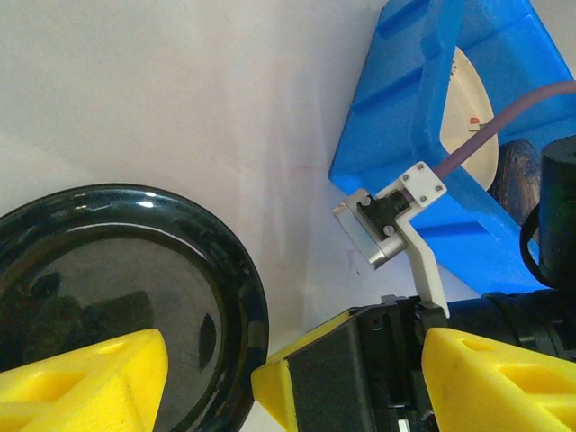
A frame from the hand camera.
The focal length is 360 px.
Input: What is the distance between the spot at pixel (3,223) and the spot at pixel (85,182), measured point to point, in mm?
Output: About 43 mm, straight-line.
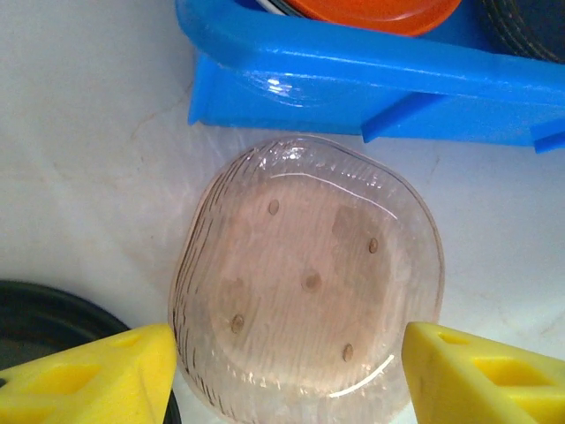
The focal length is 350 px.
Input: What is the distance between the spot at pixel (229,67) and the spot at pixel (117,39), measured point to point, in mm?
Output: About 111 mm, straight-line.
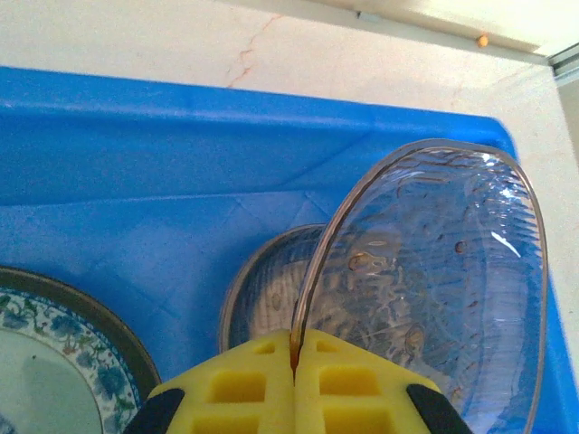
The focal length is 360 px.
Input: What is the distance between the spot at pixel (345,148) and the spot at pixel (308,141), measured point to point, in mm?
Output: About 26 mm, straight-line.
